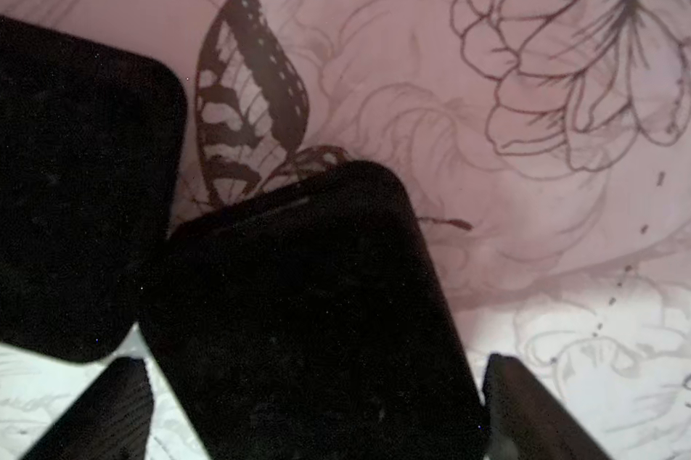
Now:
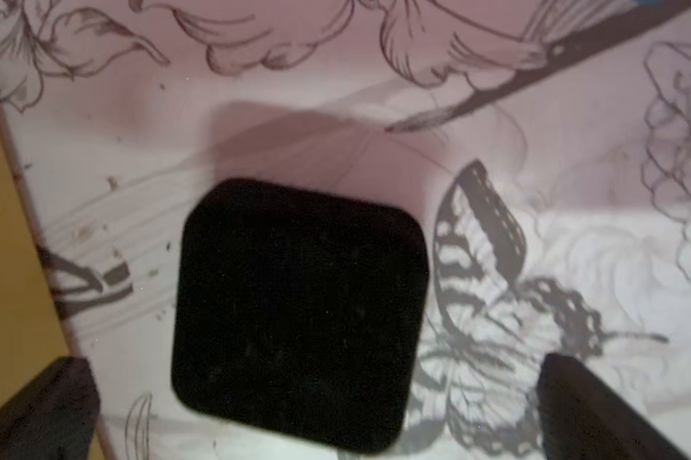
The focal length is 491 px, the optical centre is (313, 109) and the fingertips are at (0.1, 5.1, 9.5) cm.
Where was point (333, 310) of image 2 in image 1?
[18, 176]
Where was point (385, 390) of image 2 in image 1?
[92, 282]
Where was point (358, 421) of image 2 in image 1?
[56, 320]
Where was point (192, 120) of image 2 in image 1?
out of view
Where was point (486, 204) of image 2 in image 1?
[260, 48]
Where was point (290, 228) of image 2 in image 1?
out of view
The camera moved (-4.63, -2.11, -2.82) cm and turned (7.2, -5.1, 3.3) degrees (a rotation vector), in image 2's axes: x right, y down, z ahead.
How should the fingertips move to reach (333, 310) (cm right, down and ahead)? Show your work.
In image 1: (18, 176)
Lens distortion: small
Without the rotation = (18, 176) rotated by (-7.2, 5.1, -3.3) degrees = (74, 251)
Disparity in x = 74 - 333 = -259 px
Pixels from centre = 74 - 313 = -239 px
Depth = (focal length * move right - pixels from centre * move ahead) / disparity = (491 * (-4.63) - (-239) * (-2.82)) / (-259) = (-2273.33 - 673.98) / (-259) = -2947.31 / (-259) = 11.4 cm
Right of the camera: about 0.5 cm
Down from the camera: about 4.4 cm
From the fingertips = (right, down, depth) - fingertips = (0.5, 4.4, 11.4) - (0.1, 5.1, 9.5) = (0.4, -0.7, 1.9) cm
Between the fingers? no
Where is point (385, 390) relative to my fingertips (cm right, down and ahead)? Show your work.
In image 1: (92, 282)
Lens distortion: small
Without the rotation = (92, 282) rotated by (-7.2, 5.1, -3.3) degrees = (144, 359)
Disparity in x = 144 - 385 = -241 px
Pixels from centre = 144 - 313 = -169 px
Depth = (focal length * move right - pixels from centre * move ahead) / disparity = (491 * (-4.63) - (-169) * (-2.82)) / (-241) = (-2273.33 - 476.58) / (-241) = -2749.91 / (-241) = 11.4 cm
Right of the camera: about 1.7 cm
Down from the camera: about 6.1 cm
From the fingertips = (right, down, depth) - fingertips = (1.7, 6.1, 11.4) - (0.1, 5.1, 9.5) = (1.6, 1.0, 1.9) cm
Between the fingers? maybe
